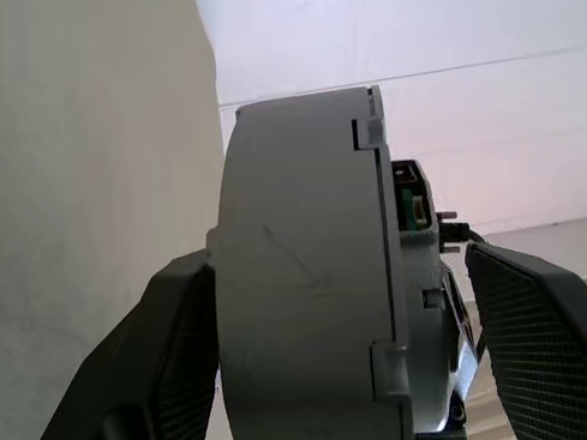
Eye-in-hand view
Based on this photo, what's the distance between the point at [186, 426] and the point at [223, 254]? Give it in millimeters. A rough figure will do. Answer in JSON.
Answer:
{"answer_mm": 27}
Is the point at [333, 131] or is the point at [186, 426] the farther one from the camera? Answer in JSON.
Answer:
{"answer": "point at [333, 131]"}
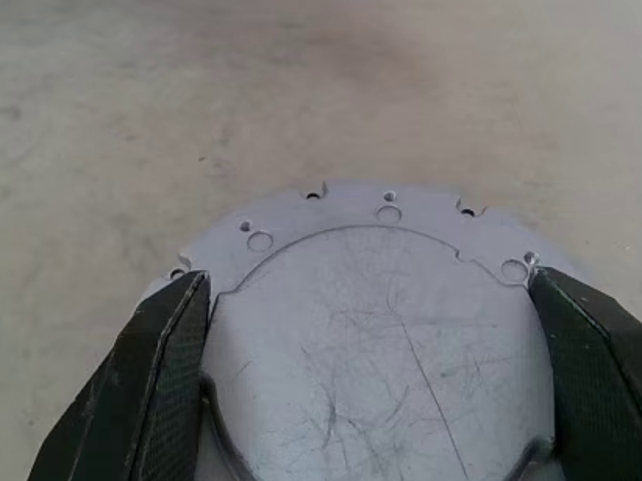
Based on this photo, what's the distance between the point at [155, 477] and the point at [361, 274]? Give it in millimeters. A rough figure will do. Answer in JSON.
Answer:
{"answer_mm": 51}
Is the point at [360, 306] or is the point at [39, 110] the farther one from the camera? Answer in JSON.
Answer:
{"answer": "point at [39, 110]"}
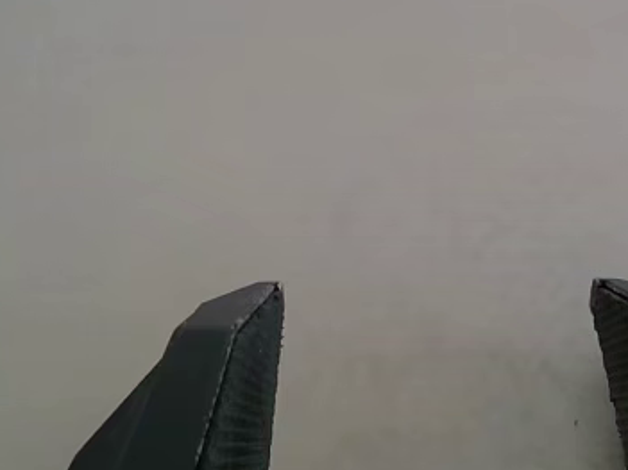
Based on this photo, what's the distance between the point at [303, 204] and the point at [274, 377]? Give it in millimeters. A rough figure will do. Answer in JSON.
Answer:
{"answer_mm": 166}
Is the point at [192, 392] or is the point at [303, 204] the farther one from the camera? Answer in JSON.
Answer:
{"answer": "point at [303, 204]"}
